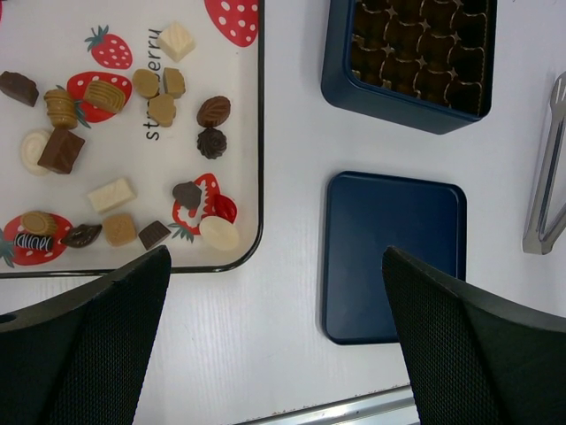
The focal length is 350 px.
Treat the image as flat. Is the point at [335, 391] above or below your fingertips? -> below
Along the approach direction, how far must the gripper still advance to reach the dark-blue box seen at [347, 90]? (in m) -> 0.240
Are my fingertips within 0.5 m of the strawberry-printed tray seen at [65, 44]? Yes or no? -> yes
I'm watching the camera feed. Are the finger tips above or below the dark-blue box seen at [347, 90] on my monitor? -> below
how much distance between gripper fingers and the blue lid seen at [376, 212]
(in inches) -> 10.6
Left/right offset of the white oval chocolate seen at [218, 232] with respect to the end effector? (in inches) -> 2.2 to the left
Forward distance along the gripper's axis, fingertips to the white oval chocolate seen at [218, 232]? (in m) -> 0.111
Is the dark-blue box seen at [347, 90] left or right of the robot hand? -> right
